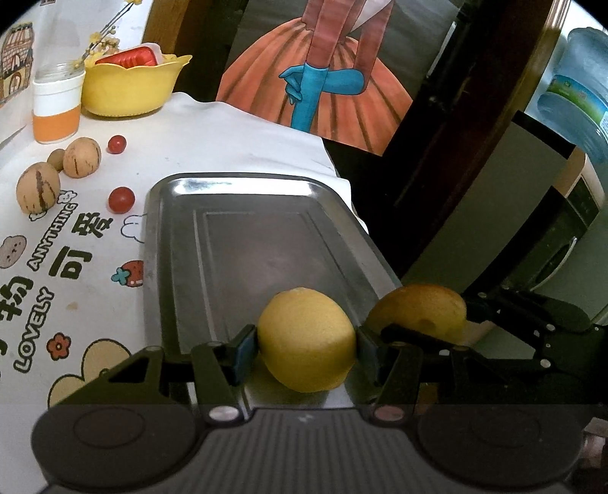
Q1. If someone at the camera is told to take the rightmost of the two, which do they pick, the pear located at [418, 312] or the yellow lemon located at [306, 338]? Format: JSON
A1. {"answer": "the pear"}

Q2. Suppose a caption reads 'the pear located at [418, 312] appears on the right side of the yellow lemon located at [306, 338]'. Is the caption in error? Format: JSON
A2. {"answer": "no"}

